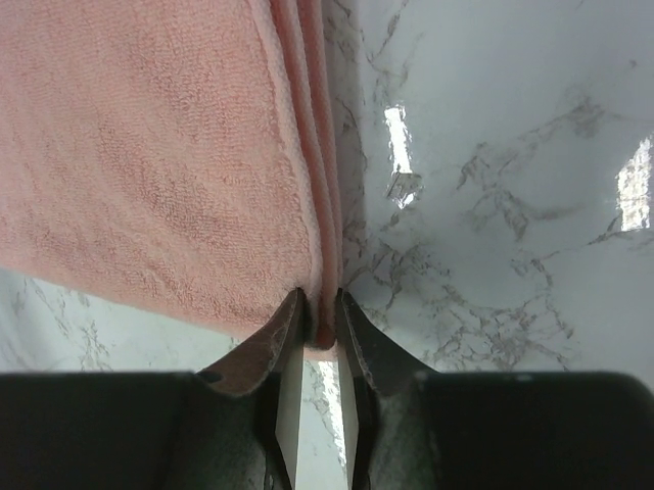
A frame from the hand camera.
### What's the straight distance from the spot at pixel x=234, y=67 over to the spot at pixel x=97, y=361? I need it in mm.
263 millimeters

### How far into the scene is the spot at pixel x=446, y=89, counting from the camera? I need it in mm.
108 millimeters

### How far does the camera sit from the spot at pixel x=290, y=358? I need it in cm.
9.0 centimeters

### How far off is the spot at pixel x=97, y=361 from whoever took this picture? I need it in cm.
29.8 centimeters

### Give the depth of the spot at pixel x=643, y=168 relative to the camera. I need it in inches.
3.6 inches

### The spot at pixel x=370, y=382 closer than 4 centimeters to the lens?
no

